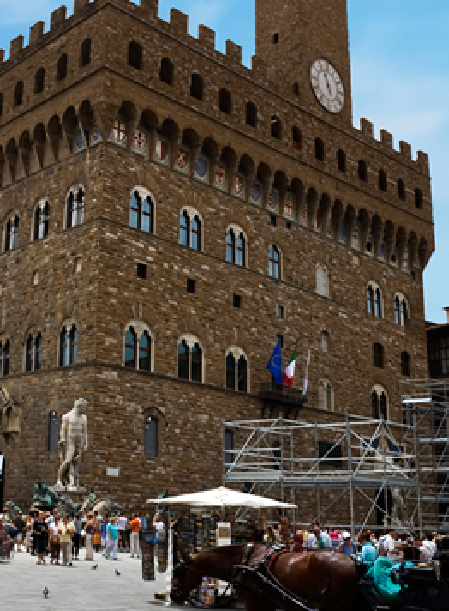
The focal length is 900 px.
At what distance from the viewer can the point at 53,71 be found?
30608 mm

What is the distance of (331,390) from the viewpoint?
35418 mm

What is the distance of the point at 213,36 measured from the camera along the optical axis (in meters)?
32.4

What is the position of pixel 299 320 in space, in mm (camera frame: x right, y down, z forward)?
(2869, 551, 34475)

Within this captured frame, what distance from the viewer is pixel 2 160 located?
107 ft

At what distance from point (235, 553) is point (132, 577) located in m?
11.0

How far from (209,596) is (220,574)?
660cm

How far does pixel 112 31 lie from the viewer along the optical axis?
28.6 m

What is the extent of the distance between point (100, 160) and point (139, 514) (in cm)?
1081

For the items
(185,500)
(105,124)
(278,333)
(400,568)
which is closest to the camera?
(400,568)

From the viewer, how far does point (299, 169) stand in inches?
1381

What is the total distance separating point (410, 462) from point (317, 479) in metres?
14.8

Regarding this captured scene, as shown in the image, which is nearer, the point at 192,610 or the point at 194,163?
the point at 192,610

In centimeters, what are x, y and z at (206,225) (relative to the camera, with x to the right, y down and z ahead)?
(-63, -281, 3153)

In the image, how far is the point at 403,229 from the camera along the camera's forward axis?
131ft

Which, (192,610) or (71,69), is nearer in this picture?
(192,610)

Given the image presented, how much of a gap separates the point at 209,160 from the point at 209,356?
7018mm

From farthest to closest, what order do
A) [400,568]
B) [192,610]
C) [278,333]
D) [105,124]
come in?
[278,333], [105,124], [192,610], [400,568]

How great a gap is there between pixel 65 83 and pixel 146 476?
13.0 meters

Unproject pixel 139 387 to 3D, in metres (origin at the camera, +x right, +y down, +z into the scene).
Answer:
(-2.57, 2.46, 27.91)

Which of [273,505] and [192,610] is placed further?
[273,505]

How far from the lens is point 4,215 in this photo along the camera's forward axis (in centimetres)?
3245

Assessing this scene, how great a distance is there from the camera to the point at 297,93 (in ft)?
119
